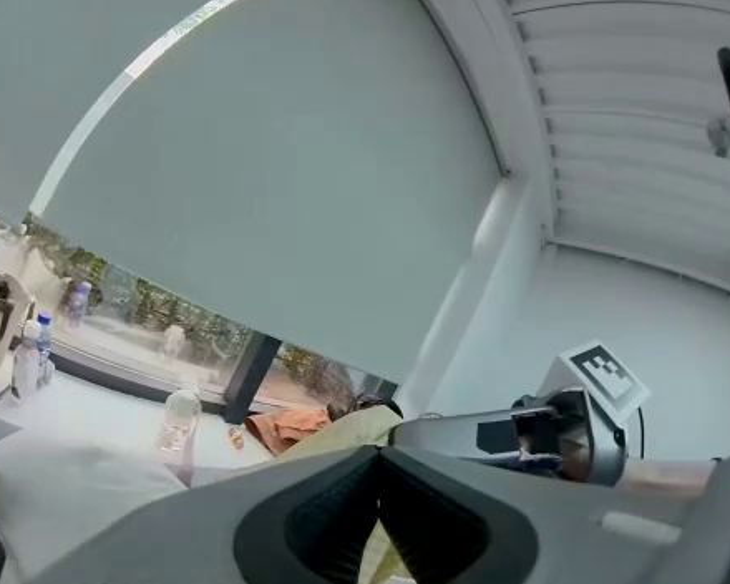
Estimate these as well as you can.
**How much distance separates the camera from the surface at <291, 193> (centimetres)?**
81.4 centimeters from the camera.

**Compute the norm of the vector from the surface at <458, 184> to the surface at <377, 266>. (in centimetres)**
Best guess: 81.2 centimeters.

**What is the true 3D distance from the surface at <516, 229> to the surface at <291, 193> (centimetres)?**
166.7 centimeters or so.

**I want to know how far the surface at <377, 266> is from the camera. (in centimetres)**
Maybe 114.5 centimeters.

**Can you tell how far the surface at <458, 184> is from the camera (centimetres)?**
About 145.1 centimeters.

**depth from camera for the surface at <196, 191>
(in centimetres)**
Its depth is about 62.7 centimeters.

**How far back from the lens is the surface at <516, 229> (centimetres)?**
Roughly 172.0 centimeters.

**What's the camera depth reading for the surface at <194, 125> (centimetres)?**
Around 57.6 centimeters.

